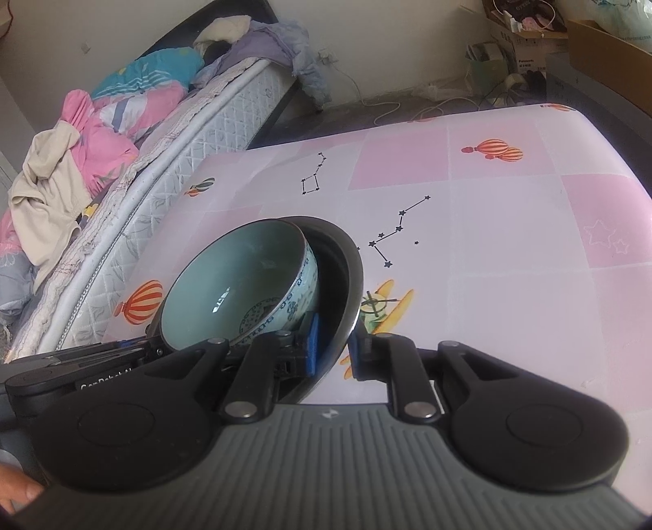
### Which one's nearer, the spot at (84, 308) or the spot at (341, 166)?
spot at (341, 166)

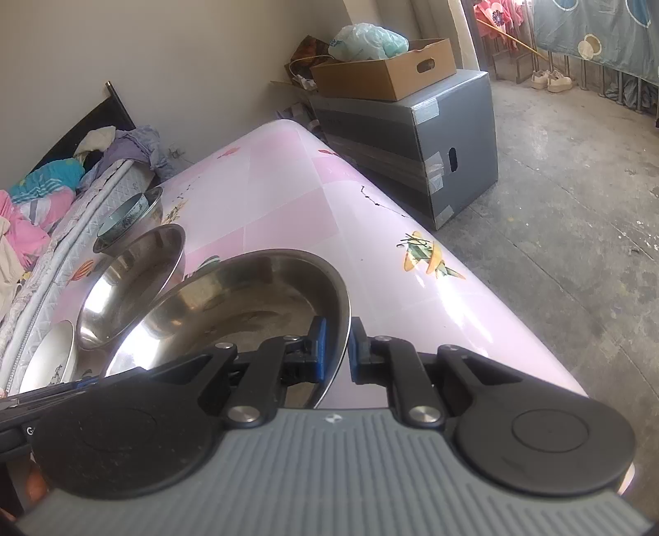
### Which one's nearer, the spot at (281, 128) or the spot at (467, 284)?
spot at (467, 284)

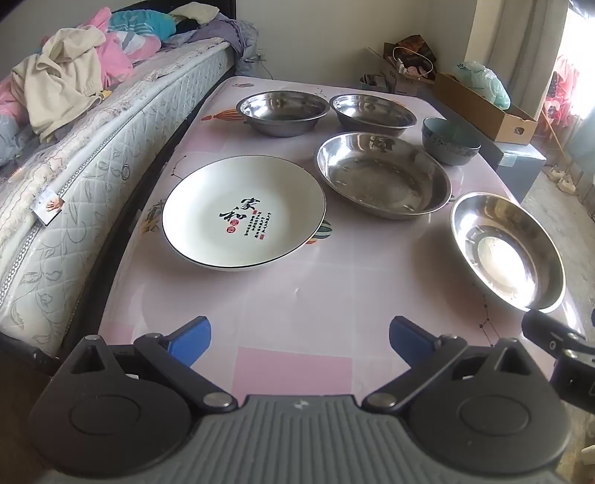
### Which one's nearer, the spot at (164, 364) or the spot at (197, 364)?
spot at (164, 364)

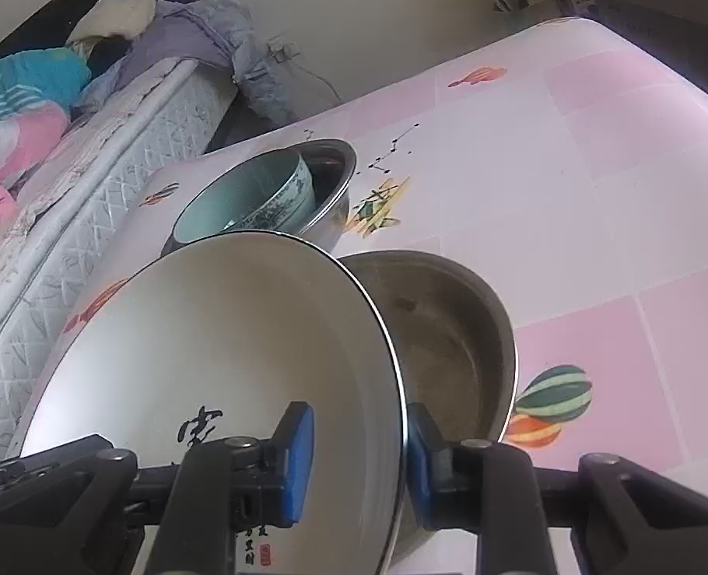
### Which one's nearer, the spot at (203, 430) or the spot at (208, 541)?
spot at (208, 541)

